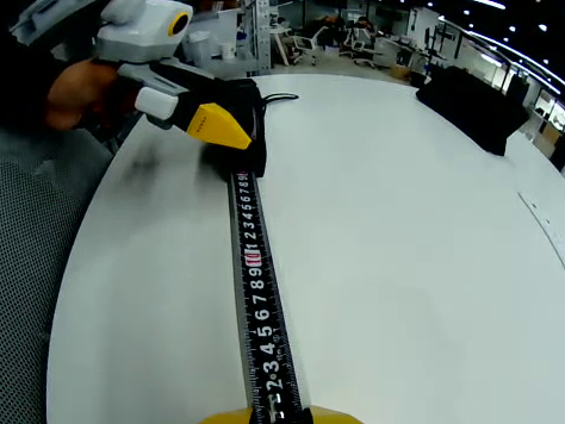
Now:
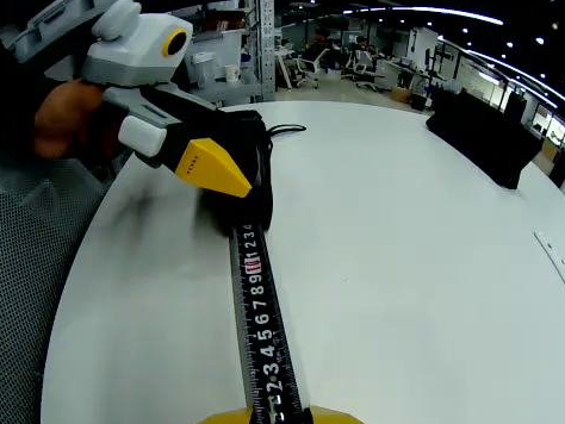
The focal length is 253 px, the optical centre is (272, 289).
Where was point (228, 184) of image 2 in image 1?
[232, 138]
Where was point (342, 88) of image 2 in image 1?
[340, 65]
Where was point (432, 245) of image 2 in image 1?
[414, 193]
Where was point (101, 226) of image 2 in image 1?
[110, 185]
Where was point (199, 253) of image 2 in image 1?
[203, 197]
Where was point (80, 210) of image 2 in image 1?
[89, 173]
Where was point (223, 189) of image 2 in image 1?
[227, 143]
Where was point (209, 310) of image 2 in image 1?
[211, 240]
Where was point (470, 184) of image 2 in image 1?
[456, 148]
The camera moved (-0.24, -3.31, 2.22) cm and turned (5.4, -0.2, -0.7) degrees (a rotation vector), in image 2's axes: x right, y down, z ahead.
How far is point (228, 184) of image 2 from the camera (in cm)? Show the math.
Same point in image 1: (232, 138)
Lens distortion: too large to triangulate
Estimated depth ≈ 14.6 cm
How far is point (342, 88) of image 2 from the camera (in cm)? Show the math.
Same point in image 1: (340, 65)
Lens distortion: too large to triangulate
Estimated depth ≈ 337.5 cm
